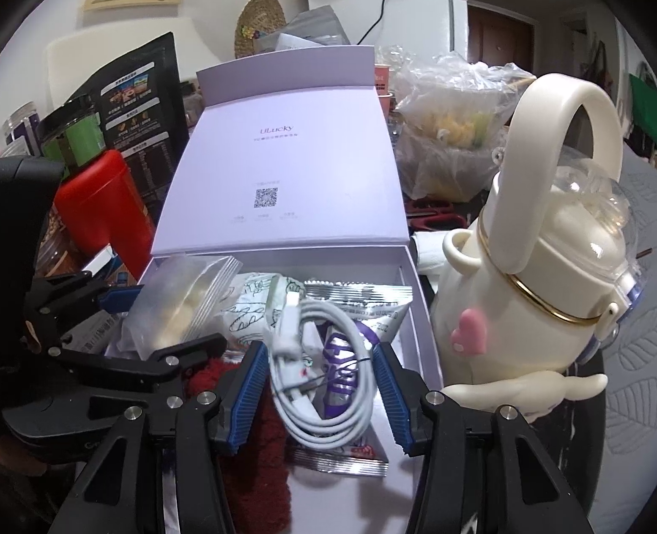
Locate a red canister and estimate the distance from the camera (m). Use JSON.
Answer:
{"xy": [101, 213], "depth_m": 0.189}

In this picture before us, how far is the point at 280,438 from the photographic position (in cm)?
10.7

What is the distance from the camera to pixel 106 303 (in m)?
0.13

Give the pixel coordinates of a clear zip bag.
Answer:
[178, 302]

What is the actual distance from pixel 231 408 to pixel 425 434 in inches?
2.25

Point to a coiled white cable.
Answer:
[321, 370]

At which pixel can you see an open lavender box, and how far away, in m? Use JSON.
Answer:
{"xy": [283, 255], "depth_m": 0.196}

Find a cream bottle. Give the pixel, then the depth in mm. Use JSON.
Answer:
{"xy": [537, 285], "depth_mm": 71}

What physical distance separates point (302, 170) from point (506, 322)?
0.19 metres

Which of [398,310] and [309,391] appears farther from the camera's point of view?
[398,310]

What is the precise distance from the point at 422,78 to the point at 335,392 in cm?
30.5

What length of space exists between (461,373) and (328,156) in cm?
19.8

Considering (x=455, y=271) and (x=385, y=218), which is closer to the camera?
(x=455, y=271)

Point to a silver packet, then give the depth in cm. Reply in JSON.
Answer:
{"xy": [368, 302], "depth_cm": 14.7}

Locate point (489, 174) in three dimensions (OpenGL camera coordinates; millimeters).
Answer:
(218, 127, -289)

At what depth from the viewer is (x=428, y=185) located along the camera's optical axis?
31.4cm

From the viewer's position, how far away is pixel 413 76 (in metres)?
0.22

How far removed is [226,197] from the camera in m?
0.21

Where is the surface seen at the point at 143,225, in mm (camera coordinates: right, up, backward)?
(-215, 51, -248)

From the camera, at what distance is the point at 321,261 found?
20.1 centimetres

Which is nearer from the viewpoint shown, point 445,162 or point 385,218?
point 385,218

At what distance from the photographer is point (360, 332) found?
5.21 inches

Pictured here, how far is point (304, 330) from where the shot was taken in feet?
0.43
